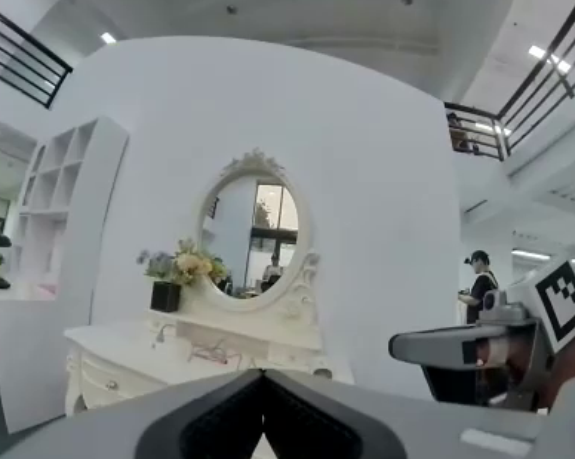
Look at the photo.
camera-to-white carved dressing table located at <117, 364> distance: 47.0 centimeters
depth of the point at <279, 313>: 85.0 centimeters
3D dist the point at <279, 313> to the white carved dressing table located at <117, 364>: 60.5 centimeters
the point at <286, 219>–the point at <452, 299> distance: 80.2 centimeters
